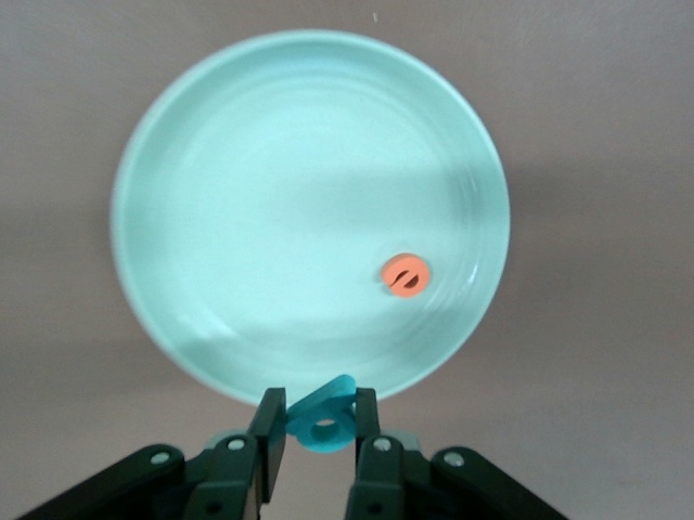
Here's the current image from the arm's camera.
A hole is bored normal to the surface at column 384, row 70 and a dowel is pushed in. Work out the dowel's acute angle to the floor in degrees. 35 degrees
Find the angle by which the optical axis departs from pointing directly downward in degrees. 20 degrees
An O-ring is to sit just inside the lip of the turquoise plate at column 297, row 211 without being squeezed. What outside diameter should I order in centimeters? 18.8 centimetres
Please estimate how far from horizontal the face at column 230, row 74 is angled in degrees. 55 degrees
